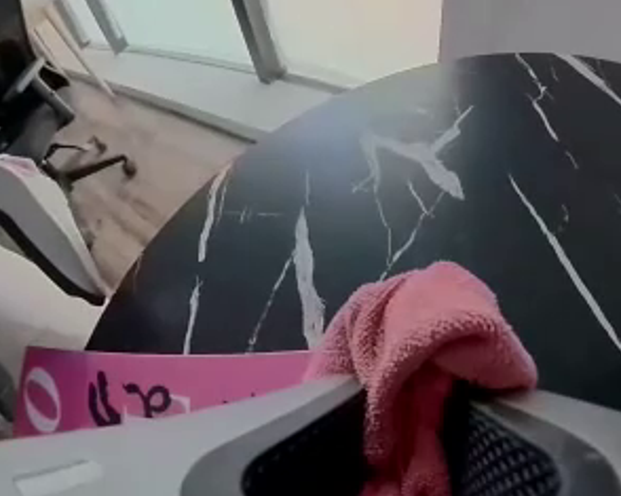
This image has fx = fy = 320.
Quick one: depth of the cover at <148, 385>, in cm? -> 14.6 cm
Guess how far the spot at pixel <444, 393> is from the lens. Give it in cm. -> 8.9 cm
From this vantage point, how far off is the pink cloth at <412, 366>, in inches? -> 3.3 in
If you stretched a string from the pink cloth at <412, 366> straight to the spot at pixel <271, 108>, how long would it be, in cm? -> 142.9 cm
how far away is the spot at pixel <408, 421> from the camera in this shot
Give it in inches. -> 3.6 in
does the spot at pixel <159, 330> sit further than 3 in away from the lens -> Yes
